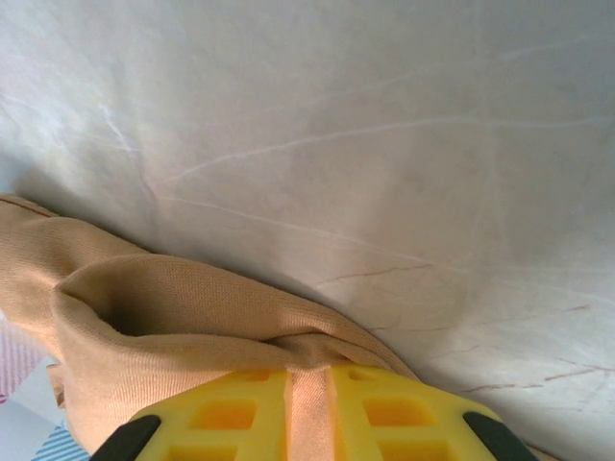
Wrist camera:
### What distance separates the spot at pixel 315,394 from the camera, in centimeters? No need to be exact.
9 centimeters

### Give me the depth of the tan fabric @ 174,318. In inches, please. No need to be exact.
3 inches

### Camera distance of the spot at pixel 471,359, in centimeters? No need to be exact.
8 centimeters

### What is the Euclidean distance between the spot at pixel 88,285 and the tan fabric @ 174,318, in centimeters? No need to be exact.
2 centimeters

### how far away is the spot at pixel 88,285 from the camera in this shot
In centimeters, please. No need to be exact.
8 centimeters

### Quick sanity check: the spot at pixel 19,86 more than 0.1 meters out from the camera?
no

